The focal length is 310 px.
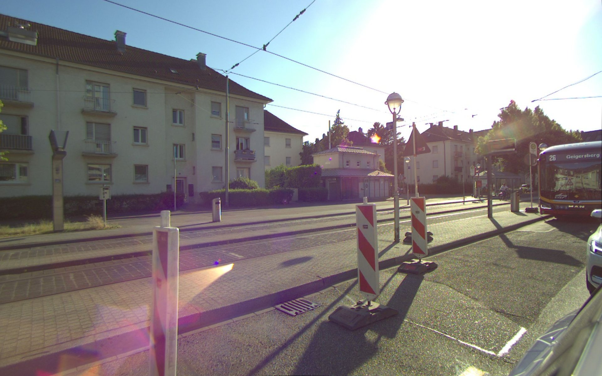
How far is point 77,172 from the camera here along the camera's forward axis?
71.4ft

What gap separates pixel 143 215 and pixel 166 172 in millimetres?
7909

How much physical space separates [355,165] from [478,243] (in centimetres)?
3016

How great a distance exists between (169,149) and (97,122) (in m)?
5.46

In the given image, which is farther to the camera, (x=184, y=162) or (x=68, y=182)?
(x=184, y=162)

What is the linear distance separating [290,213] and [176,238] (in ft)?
29.6

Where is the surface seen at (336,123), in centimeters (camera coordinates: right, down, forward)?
(802, -1198, 6337)

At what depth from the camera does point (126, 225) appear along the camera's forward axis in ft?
46.3

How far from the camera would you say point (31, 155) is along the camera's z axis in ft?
66.3

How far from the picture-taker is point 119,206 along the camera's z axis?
19.9 metres

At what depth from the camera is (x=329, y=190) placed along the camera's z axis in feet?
114

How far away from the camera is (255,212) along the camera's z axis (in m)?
19.4

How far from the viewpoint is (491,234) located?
9289 millimetres

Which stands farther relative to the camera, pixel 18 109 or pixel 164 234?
pixel 18 109

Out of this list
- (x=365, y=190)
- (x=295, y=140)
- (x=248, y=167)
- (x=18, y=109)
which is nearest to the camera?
(x=18, y=109)

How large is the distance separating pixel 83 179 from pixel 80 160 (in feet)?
4.33

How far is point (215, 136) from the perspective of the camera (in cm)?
2880

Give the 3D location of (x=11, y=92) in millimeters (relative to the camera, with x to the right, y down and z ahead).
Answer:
(-18076, -5613, 19702)

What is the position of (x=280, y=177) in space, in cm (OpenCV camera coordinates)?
(-191, -74, 3529)

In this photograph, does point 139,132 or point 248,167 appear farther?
point 248,167

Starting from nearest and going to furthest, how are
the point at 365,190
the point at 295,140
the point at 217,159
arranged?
the point at 217,159 → the point at 365,190 → the point at 295,140

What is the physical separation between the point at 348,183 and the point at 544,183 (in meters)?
23.3

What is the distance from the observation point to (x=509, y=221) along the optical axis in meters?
11.6
